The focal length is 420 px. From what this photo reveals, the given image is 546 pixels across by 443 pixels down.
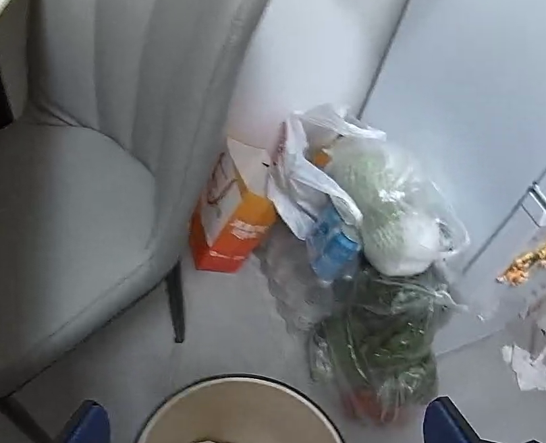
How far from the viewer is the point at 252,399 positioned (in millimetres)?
470

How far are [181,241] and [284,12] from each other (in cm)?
55.1

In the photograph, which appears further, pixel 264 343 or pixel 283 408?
pixel 264 343

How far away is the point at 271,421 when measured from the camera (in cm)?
49.4

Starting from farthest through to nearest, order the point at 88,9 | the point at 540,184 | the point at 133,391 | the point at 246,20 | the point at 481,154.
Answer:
the point at 133,391
the point at 481,154
the point at 540,184
the point at 88,9
the point at 246,20

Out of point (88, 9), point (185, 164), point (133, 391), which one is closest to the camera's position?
point (185, 164)

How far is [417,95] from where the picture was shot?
83.6 centimetres

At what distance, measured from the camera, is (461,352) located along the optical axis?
3.472ft

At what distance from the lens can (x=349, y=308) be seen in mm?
820

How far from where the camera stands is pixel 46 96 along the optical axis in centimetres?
62.5

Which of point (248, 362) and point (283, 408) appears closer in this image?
point (283, 408)

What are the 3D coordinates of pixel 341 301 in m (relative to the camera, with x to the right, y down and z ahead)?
(0.144, 0.165, 0.845)

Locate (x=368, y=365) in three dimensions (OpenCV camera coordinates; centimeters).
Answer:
(19.2, 28.2, 77.5)

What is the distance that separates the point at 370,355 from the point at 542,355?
0.741 m

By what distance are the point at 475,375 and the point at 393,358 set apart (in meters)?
0.475

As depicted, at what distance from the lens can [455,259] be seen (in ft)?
2.480

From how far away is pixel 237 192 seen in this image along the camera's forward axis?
90.3 centimetres

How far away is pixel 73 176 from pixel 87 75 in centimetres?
18.0

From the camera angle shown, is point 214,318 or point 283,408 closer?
point 283,408

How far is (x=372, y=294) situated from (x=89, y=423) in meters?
0.721

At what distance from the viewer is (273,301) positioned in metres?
1.040

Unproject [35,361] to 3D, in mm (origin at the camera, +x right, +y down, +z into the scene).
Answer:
(-270, 149, 394)

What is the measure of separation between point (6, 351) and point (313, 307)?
65.4 cm
